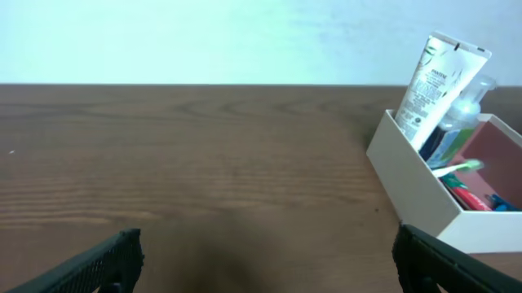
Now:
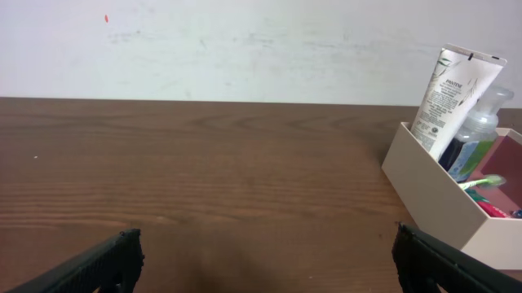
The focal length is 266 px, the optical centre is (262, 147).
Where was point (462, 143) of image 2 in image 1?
[444, 132]
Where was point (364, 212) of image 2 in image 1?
[347, 200]
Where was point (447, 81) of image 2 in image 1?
[432, 71]
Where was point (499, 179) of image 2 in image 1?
[478, 164]
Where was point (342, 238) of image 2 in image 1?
[324, 227]
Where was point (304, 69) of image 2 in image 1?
[291, 49]
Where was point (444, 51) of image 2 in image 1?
[431, 39]
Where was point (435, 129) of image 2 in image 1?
[419, 119]
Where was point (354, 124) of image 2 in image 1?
[341, 106]
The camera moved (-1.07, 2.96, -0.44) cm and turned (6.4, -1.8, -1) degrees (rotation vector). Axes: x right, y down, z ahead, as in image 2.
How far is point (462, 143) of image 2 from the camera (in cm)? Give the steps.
Match in image 1: (444, 132)
Lens distortion: small
With the camera's turn undone = (444, 132) rotated by (-6.4, 1.8, 1) degrees = (457, 165)
Shift in y = 165 − 143 = 22 px
Pixels from centre = 165 − 147 = 18 px
Depth = (focal length × move down − pixels from centre × move ahead) / shift = (266 × 2.96 − 18 × (-0.44)) / 22 = (787.36 − (-7.92)) / 22 = 795.28 / 22 = 36.1 cm
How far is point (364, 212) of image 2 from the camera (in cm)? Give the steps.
Match in image 1: (347, 200)
Lens distortion: small
With the camera's turn undone = (347, 200) rotated by (-6.4, 1.8, 1) degrees = (358, 234)
Shift in y = 234 − 212 = 22 px
Pixels from centre = 234 − 147 = 87 px
Depth = (focal length × move down − pixels from centre × move ahead) / shift = (266 × 2.96 − 87 × (-0.44)) / 22 = (787.36 − (-38.28)) / 22 = 825.64 / 22 = 37.5 cm
